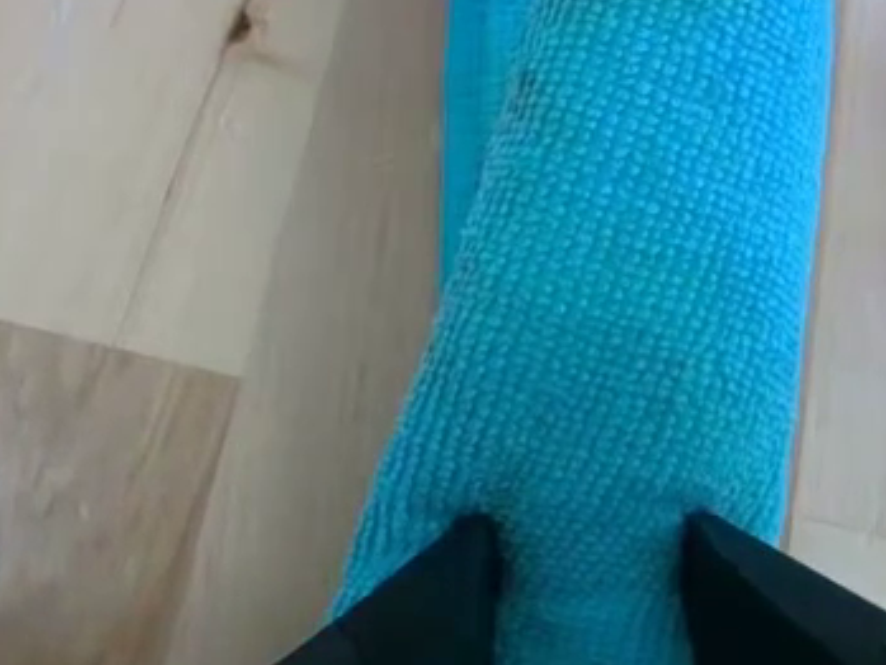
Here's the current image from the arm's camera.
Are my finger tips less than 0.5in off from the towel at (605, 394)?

nope

